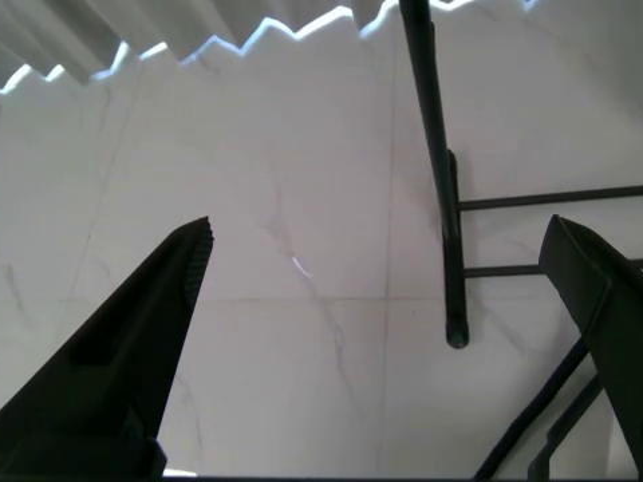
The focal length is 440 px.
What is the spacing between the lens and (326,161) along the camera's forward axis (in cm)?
96.6

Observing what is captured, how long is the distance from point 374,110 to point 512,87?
301 millimetres

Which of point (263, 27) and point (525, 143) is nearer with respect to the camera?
point (525, 143)

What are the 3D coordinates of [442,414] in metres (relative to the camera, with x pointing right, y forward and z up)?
(0.202, 0.706, -0.289)

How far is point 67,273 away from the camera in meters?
1.04

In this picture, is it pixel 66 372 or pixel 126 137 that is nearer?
pixel 66 372

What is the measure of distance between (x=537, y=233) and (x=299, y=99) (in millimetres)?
619

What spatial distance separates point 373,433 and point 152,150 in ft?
2.77

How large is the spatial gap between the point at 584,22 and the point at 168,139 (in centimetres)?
100.9

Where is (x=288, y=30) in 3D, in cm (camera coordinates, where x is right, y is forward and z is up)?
(-8.4, 114.5, 55.3)

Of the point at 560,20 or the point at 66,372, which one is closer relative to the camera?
the point at 66,372

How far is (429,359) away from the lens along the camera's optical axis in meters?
0.74

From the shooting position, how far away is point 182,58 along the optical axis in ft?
3.95

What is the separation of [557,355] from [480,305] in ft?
0.48

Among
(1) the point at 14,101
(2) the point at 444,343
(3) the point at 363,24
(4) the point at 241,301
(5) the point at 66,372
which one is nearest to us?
(5) the point at 66,372

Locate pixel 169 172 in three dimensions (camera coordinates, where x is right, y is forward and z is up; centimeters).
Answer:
(-36.6, 107.1, 16.6)

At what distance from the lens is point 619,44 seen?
881mm

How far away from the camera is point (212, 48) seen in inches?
46.83

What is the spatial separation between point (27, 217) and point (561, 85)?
1.31 m

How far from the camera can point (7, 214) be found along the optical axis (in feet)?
3.83

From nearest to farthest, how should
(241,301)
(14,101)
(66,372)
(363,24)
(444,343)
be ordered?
(66,372), (444,343), (241,301), (363,24), (14,101)

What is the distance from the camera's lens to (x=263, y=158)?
1.01 m

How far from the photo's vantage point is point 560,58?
0.91m
